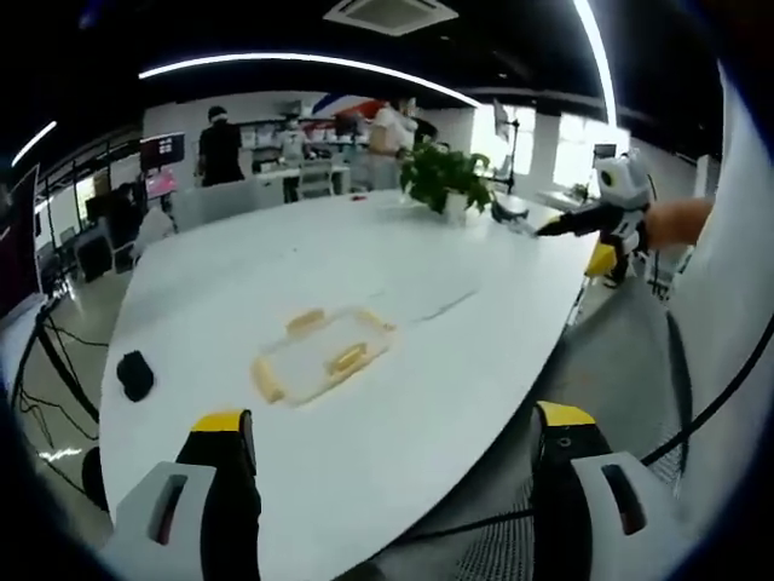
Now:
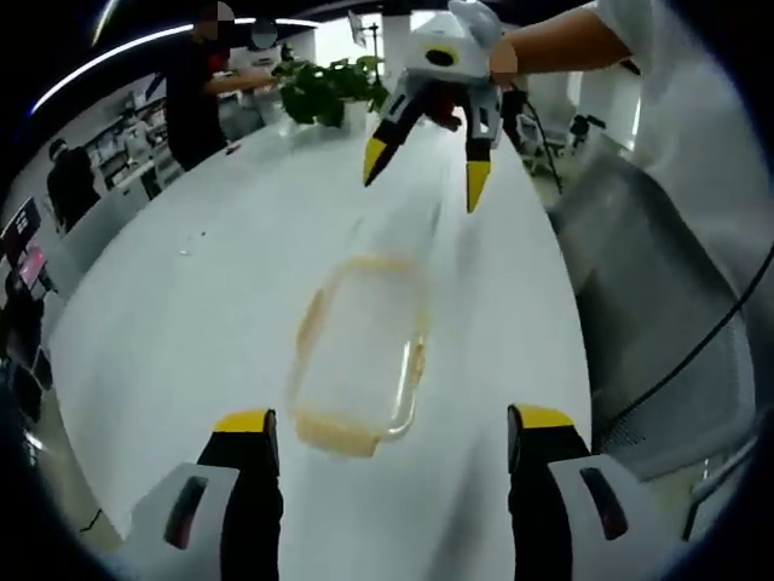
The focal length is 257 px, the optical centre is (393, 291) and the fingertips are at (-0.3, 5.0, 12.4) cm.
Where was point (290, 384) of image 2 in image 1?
[271, 346]
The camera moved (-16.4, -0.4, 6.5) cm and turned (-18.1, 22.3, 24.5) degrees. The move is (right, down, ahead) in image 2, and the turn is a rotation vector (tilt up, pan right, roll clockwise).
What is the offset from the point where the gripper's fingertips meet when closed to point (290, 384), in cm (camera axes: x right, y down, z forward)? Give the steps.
Same point in image 1: (271, 346)
Lens distortion: small
Without the rotation = (271, 346) rotated by (18.1, -22.3, -24.5) degrees = (157, 350)
Parallax in x = 157 - 290 = -133 px
Pixels from centre = 157 - 393 = -236 px
Depth = (focal length × move right - pixels from centre × move ahead) / parallax = (257 × (-16.4) - (-236) × 6.5) / (-133) = (-4214.8 - (-1534)) / (-133) = -2680.8 / (-133) = 20.2 cm
Right of the camera ≈ -9.0 cm
Down from the camera ≈ 8.2 cm
Offset = (right, down, depth) - fingertips = (-9.0, 8.2, 20.2) - (-0.3, 5.0, 12.4) = (-8.7, 3.2, 7.8) cm
Between the fingers? no
